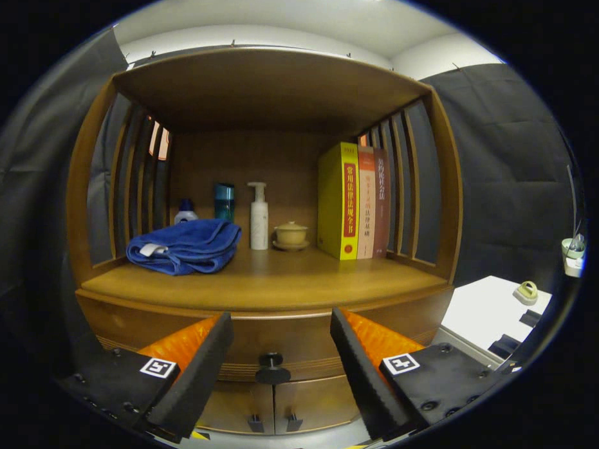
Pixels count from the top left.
(1) From where this photo was taken, how far away is the white pump bottle located at x=259, y=218?
Solution: 54.4 cm
(2) The countertop located at x=275, y=281 is it farther from camera than pixel x=258, y=95?
Solution: no
(3) Give an estimate of the distance between the teal bottle located at x=224, y=201 and the folded blue towel located at x=186, y=246.
Solution: 24.1 cm
(4) Compute the norm of the vector from the countertop located at x=275, y=281 to the white pump bottle located at x=259, y=218.
Solution: 27.8 cm
(5) In this picture, how far from the camera is pixel x=301, y=303?
Solution: 23.0 cm
(6) How do the teal bottle located at x=224, y=201 and the folded blue towel located at x=186, y=246 compare, which is closer to the camera?
Solution: the folded blue towel
